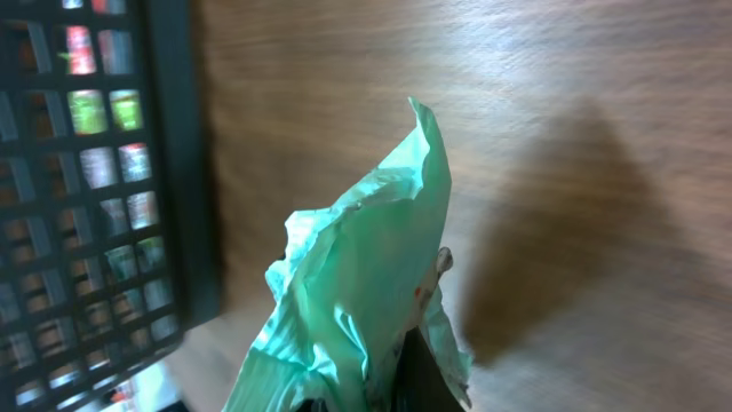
> In this picture, how far from the camera is point <283, 22>?
[1] 202 mm
[2] 304 mm
[3] 134 mm
1
> In this picture, how far from the camera is the crumpled green packet at <365, 280>?
[1] 79 mm
[2] 110 mm
1
> In this picture, how far from the camera is point <463, 184>?
[1] 224 mm
[2] 94 mm
[3] 347 mm
[4] 145 mm
4
> In this picture, how far from the camera is point <428, 31>?
[1] 85 mm
[2] 142 mm
2
> In this picture, how far from the camera is point <286, 17>?
[1] 199 mm
[2] 109 mm
[3] 33 mm
[4] 60 mm
1
> In this picture, how far from the camera is point <647, 174>?
[1] 103 mm
[2] 47 mm
[3] 21 mm
[4] 10 mm
1
> How far would I have to move to get from point <569, 123> to point <649, 246> in a straight line?
[1] 72 mm
[2] 43 mm
2
> I'd like the distance from the camera to point <649, 246>.
[1] 229 mm
[2] 107 mm
[3] 1057 mm
[4] 492 mm
2
